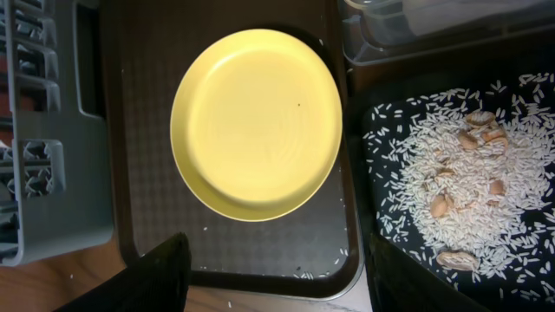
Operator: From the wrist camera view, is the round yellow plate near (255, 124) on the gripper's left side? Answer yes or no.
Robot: yes
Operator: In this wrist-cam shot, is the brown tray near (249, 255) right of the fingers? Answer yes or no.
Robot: no
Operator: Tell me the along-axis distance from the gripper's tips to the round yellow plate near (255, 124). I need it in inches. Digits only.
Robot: 8.0
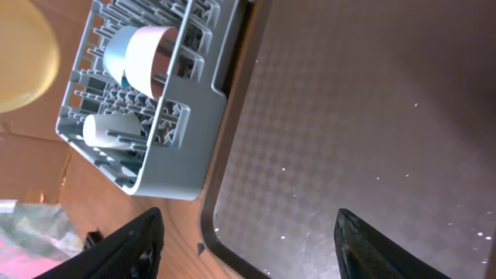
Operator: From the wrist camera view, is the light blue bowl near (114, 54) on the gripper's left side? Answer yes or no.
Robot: yes
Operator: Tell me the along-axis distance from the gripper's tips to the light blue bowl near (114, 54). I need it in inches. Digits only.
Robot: 14.7
